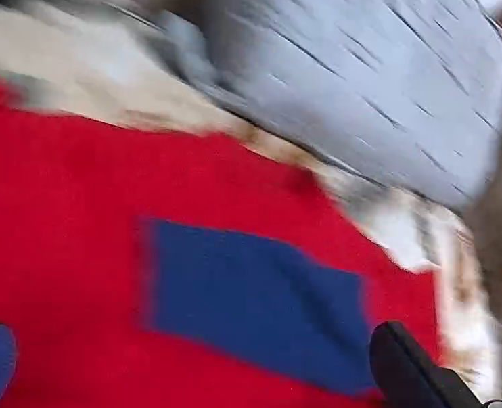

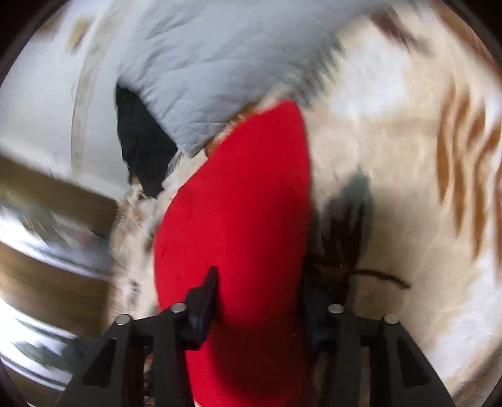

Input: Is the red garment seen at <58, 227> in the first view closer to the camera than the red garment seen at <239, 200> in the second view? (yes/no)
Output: No.
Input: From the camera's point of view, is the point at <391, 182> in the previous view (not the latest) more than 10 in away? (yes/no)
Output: Yes.
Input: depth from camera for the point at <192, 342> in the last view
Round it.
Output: 3 in.
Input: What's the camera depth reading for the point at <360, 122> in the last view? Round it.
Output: 5 in.
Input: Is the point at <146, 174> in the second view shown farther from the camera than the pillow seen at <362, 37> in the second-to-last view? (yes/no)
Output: Yes.
